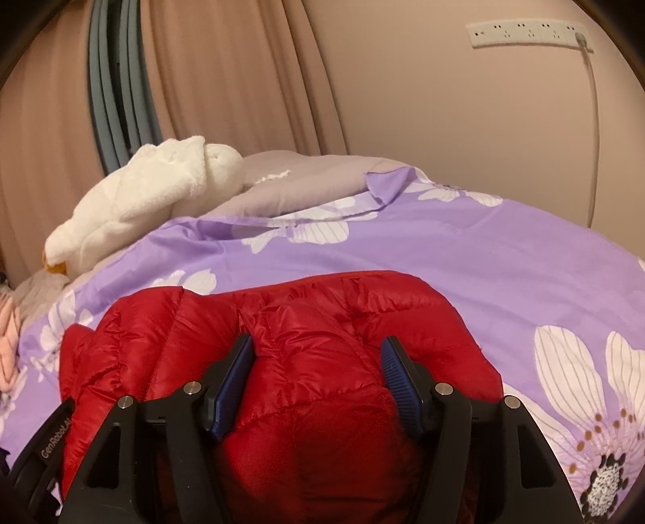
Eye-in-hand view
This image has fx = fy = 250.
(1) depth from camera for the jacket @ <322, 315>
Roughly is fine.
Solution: ~5 inches
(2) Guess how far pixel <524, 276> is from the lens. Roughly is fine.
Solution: ~6 inches
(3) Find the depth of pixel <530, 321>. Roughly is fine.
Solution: ~5 inches
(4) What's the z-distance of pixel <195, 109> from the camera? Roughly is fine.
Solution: ~33 inches
